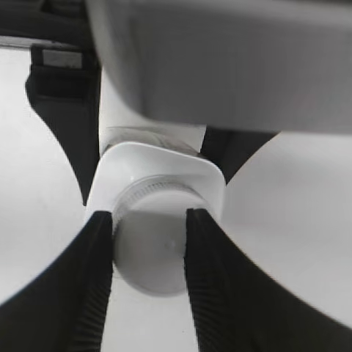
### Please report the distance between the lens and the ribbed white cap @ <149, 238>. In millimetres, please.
113 millimetres.

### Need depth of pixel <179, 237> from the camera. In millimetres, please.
115 millimetres.

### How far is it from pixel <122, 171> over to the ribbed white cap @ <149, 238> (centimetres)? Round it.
3 centimetres.

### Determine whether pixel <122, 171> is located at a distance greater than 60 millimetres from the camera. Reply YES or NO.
YES.

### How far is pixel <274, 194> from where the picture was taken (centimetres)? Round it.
26 centimetres.

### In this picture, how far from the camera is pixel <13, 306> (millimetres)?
69 millimetres.

